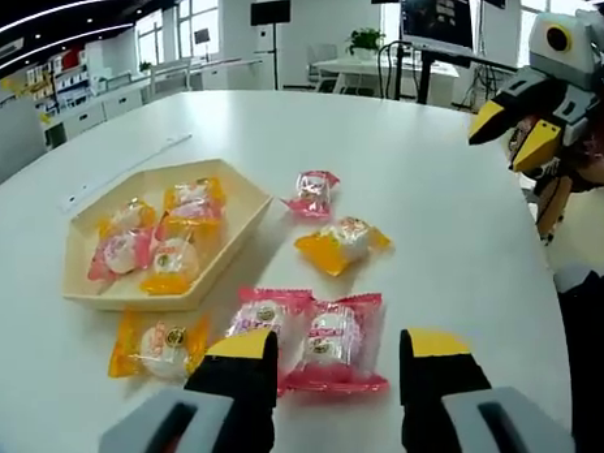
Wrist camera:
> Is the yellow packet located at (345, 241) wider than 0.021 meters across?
yes
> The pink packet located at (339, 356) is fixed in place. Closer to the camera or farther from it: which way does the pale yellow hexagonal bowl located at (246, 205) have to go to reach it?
closer
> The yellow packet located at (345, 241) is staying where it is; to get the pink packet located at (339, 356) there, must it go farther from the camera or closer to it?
farther
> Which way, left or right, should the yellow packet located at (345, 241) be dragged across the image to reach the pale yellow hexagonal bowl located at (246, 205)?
left
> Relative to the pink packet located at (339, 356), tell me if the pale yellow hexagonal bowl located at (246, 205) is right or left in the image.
left
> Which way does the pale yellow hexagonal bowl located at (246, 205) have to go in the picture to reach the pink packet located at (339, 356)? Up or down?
down
